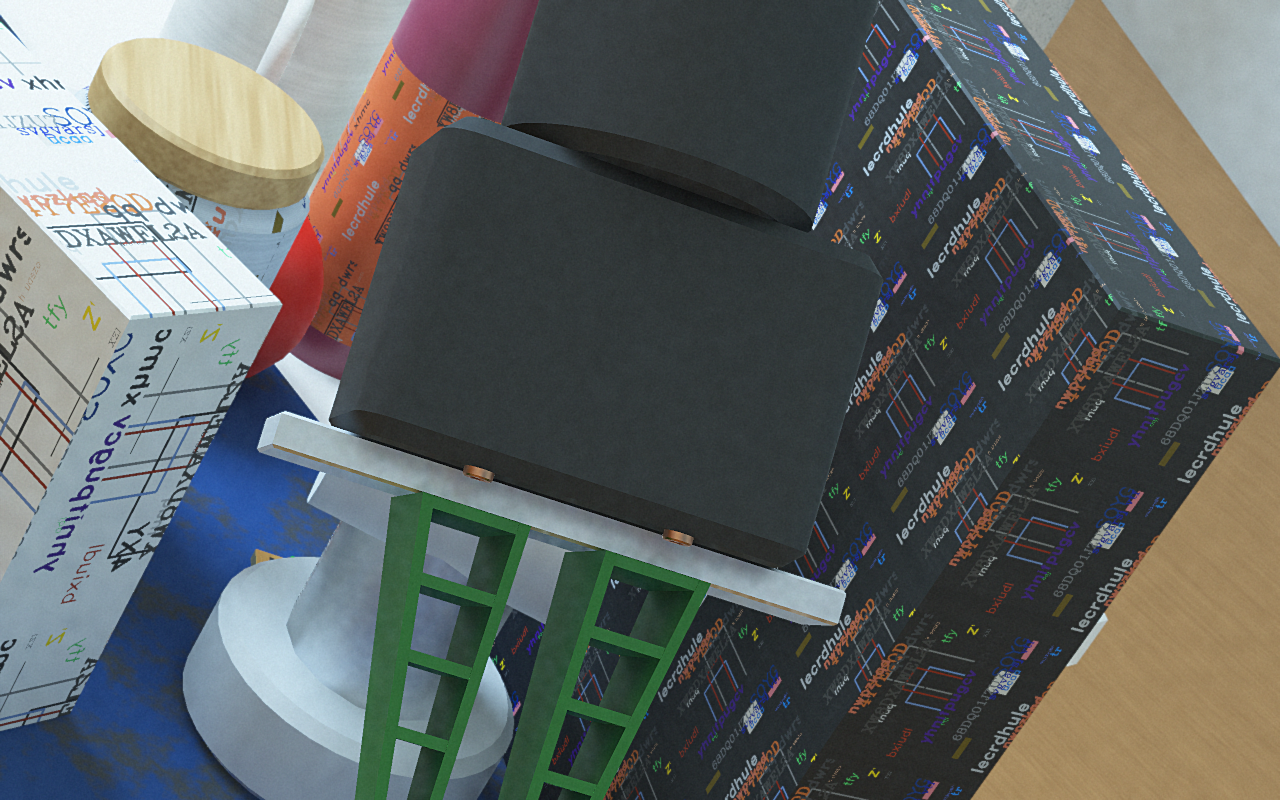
How far into the scene is the surface at (336, 341), counting from the camera?
Answer:
42.8 in
distance from camera to the surface at (134, 401)?
Answer:
30.2 in
Between the surface at (655, 561) and the surface at (530, 0), what's closest to the camera?
Answer:
the surface at (655, 561)
Q: distance between the surface at (134, 401) and the surface at (491, 38)?
Answer:
12.0 in
which one closer to camera, the surface at (481, 523) or the surface at (491, 38)?
Answer:
the surface at (481, 523)
